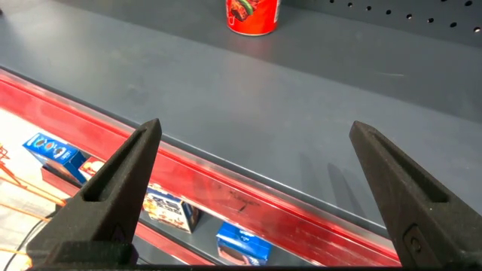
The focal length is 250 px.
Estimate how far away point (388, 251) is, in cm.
14.6
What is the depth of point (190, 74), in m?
0.243
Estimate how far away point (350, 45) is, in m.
0.293
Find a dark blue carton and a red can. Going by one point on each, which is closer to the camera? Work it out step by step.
Dark blue carton: at (243, 248), depth ≈ 40.4 cm
Red can: at (251, 14), depth ≈ 28.2 cm
Compare the depths: 28.2 < 40.4
Answer: red can
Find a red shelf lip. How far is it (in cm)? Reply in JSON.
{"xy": [332, 243], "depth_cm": 16.0}
